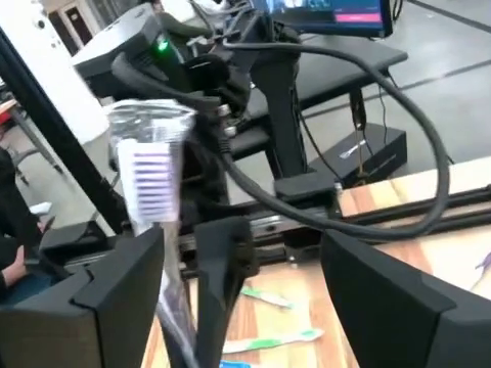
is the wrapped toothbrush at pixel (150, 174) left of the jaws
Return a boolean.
true
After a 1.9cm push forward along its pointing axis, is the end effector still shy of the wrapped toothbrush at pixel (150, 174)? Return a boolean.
false
